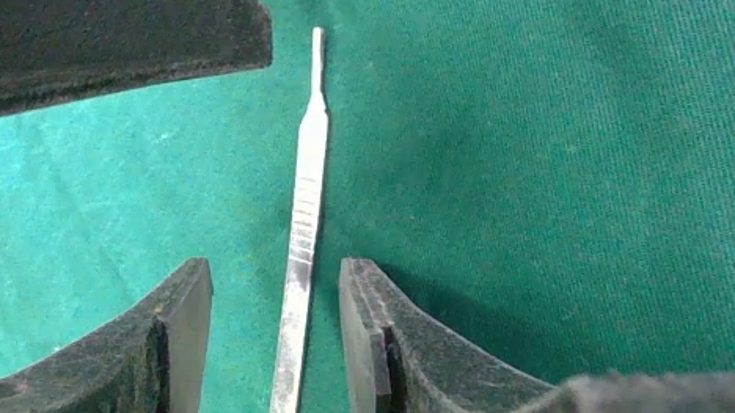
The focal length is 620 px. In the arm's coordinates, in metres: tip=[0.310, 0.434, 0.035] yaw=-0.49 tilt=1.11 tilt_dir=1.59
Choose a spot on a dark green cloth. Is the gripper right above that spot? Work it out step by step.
Dark green cloth: pixel (555, 165)
Where the gripper would land: (311, 264)
Offset right in the image ≈ 0.063 m
Offset up in the image ≈ 0.022 m
Image right, in the arm's axes = (cos(yaw), sin(yaw)) = (cos(-0.49), sin(-0.49)) = (0.882, -0.471)
Image up, in the arm's axes = (-sin(yaw), cos(yaw)) = (0.471, 0.882)
Move = offset right × image right + offset up × image up = 0.063 × (0.882, -0.471) + 0.022 × (0.471, 0.882) = (0.066, -0.010) m
Goal = tip + move = (0.310, 0.434) + (0.066, -0.010) = (0.376, 0.424) m
Length of the move = √(0.066² + (-0.010)²) = 0.067 m
Lined up (within 0.02 m)? 0.067 ≥ 0.02, so no
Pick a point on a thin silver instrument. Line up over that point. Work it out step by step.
Thin silver instrument: pixel (313, 131)
Where the gripper would land: (311, 264)
Offset right in the image ≈ 0.001 m
Offset up in the image ≈ 0.034 m
Image right, in the arm's axes = (cos(yaw), sin(yaw)) = (cos(-0.49), sin(-0.49)) = (0.882, -0.471)
Image up, in the arm's axes = (-sin(yaw), cos(yaw)) = (0.471, 0.882)
Move = offset right × image right + offset up × image up = 0.001 × (0.882, -0.471) + 0.034 × (0.471, 0.882) = (0.017, 0.030) m
Goal = tip + move = (0.310, 0.434) + (0.017, 0.030) = (0.327, 0.464) m
Length of the move = √(0.017² + 0.030²) = 0.034 m
Lined up already (within 0.02 m)? 0.034 ≥ 0.02, so no
